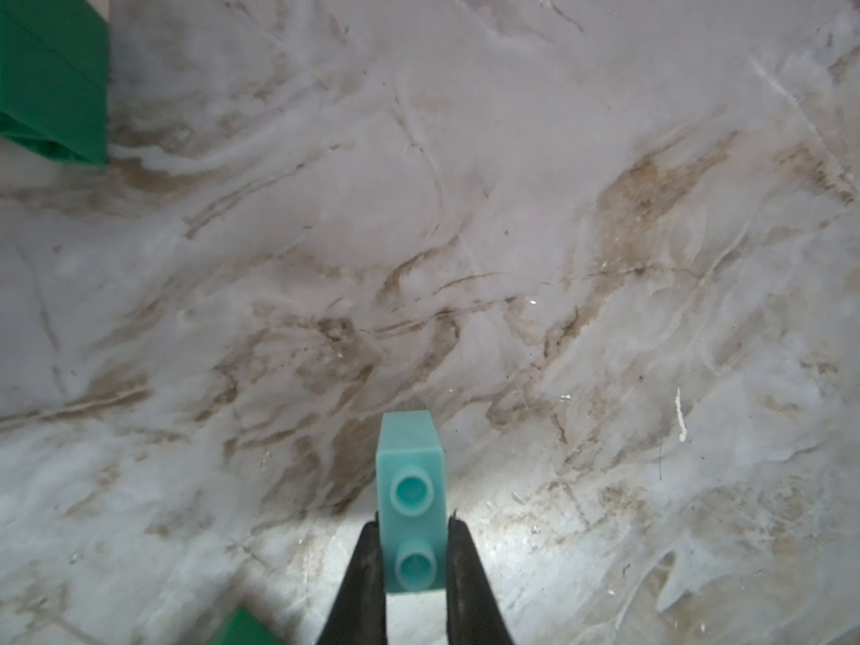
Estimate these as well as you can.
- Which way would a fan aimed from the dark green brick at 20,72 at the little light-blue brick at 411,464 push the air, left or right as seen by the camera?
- right
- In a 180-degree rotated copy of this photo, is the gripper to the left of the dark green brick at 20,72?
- yes
